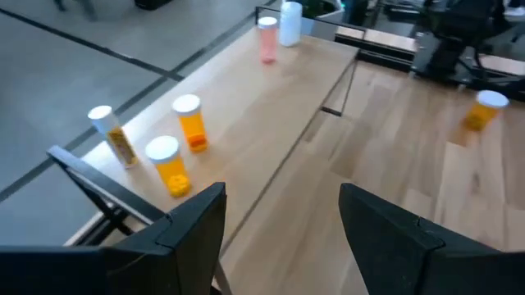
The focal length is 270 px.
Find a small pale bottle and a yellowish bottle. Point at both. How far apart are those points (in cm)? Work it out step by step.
Small pale bottle: at (267, 23), depth ≈ 37.5 cm
Yellowish bottle: at (162, 148), depth ≈ 22.0 cm
Gap in the image plane ≈ 19.9 cm
Depth gap = 37.5 - 22.0 = 15.5 cm
Straight-line distance = √(gap in the image plane² + depth gap²) = √(19.9² + 15.5²) = 25.2 cm
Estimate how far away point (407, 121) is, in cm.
53.6
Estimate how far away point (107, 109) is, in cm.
23.7
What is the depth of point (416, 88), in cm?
60.9
